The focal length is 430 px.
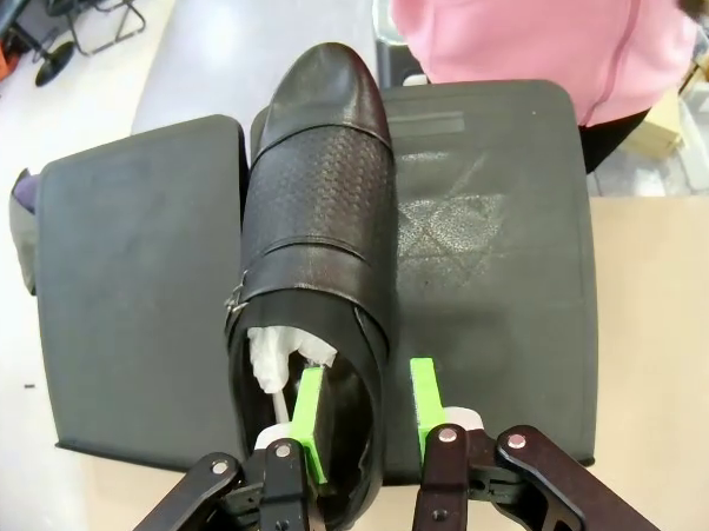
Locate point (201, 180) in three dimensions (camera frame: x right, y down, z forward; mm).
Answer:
(-104, -58, 276)

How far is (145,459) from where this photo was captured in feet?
0.928

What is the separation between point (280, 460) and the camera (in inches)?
3.68

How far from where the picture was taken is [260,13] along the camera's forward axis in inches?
69.89

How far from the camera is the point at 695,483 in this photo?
0.824ft

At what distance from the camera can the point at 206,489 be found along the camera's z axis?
86 mm

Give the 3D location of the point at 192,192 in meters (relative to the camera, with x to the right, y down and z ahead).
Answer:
(-0.111, -0.050, 0.277)

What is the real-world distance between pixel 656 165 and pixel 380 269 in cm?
151.1

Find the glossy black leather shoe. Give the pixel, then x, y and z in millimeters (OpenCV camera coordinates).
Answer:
[318, 214], at (-16, -23, 190)

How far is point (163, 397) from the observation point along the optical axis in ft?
0.922

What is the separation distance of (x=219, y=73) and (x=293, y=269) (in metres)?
1.826

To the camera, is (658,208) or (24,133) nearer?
(658,208)

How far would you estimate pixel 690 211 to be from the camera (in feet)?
1.037

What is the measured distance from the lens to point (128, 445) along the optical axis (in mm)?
285

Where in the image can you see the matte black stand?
(490, 273)

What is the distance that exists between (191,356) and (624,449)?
0.344 meters

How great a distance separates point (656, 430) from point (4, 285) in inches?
96.45

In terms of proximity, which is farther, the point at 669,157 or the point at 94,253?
the point at 669,157

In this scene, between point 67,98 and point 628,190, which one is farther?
point 67,98
